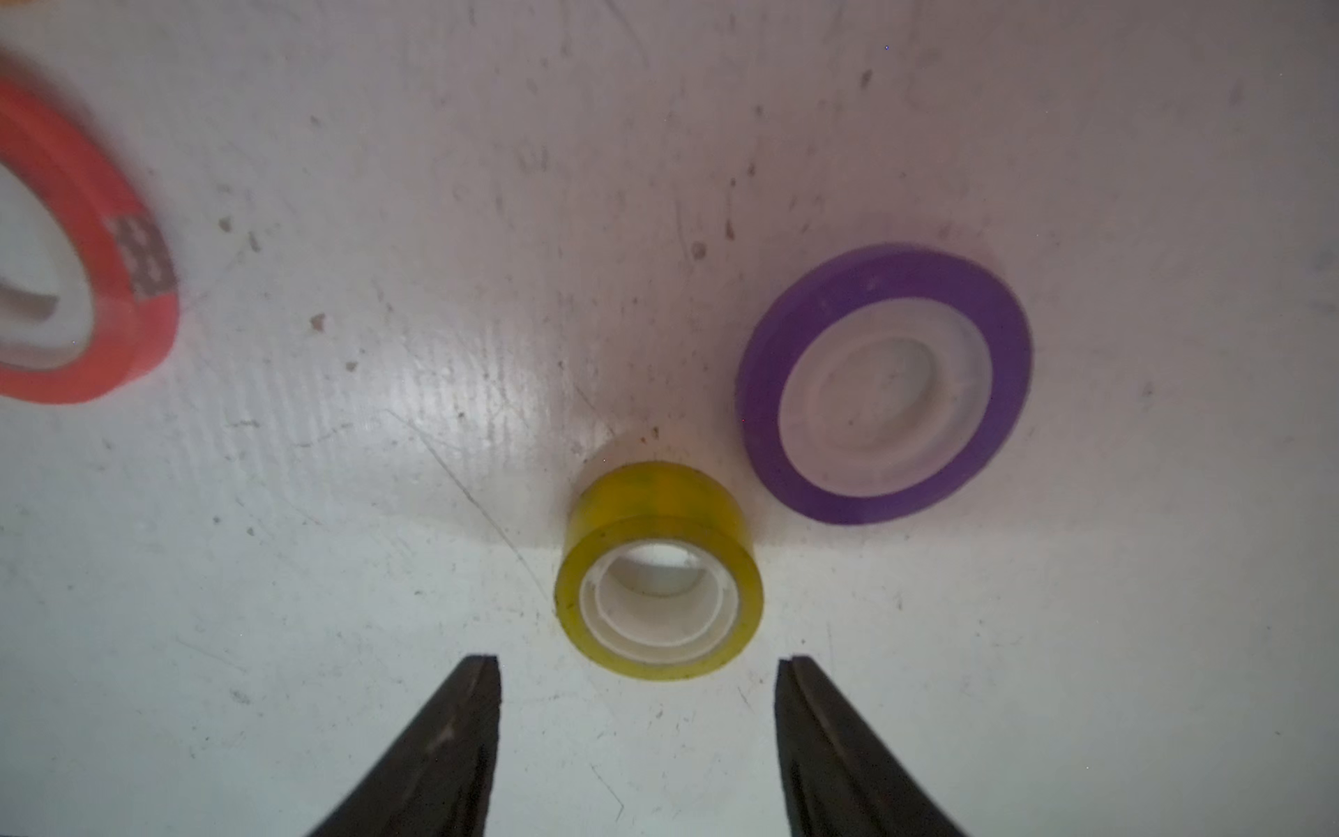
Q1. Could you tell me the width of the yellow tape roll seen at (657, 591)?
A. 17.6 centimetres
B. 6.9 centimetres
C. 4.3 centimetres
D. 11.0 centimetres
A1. C. 4.3 centimetres

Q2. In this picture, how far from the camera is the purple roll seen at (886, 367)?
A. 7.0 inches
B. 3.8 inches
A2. B. 3.8 inches

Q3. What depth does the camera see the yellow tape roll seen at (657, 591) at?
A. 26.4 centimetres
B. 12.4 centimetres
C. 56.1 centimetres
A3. B. 12.4 centimetres

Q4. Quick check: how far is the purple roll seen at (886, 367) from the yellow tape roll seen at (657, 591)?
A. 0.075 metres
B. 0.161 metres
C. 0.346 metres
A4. A. 0.075 metres

